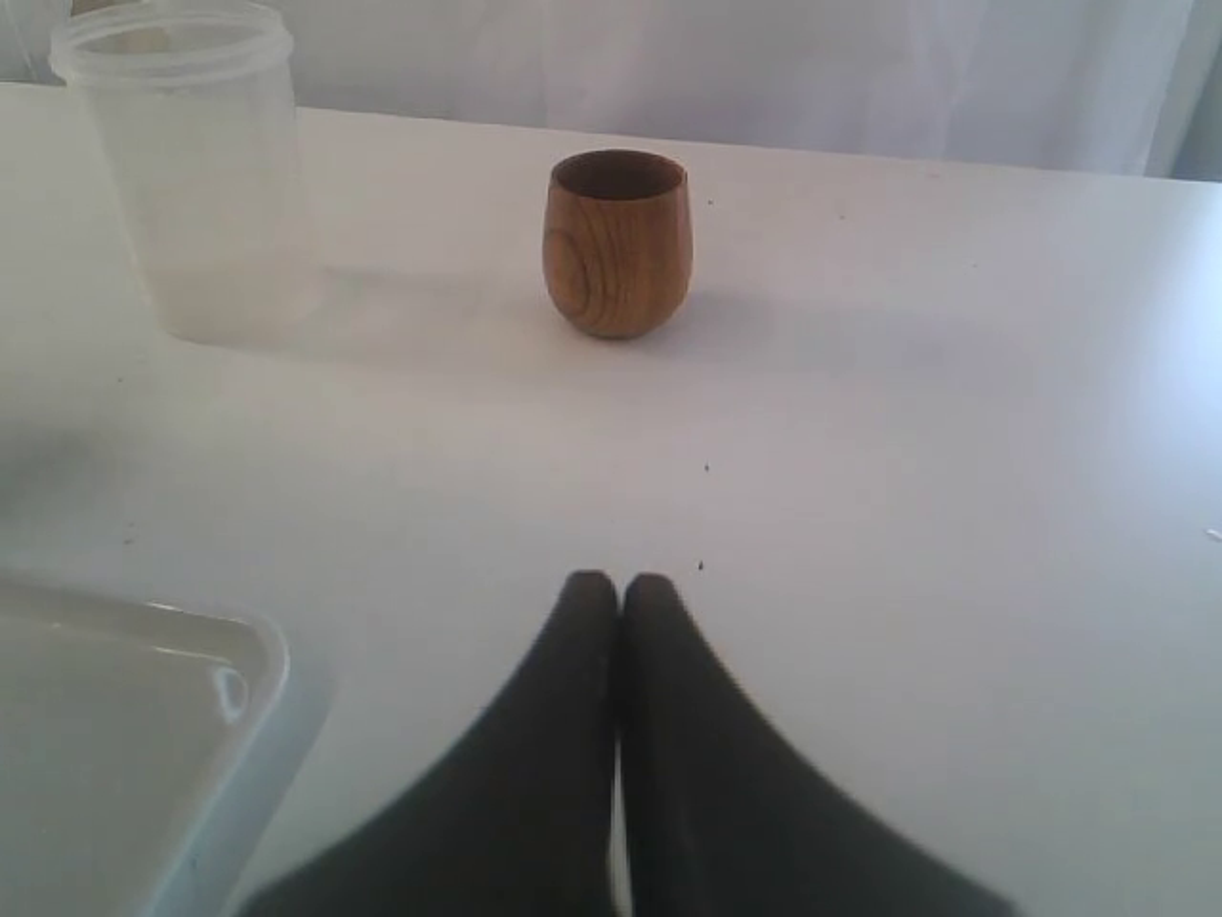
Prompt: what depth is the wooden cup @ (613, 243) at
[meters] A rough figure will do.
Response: 0.47 meters

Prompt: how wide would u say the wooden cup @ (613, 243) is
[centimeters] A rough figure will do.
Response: 8 centimeters

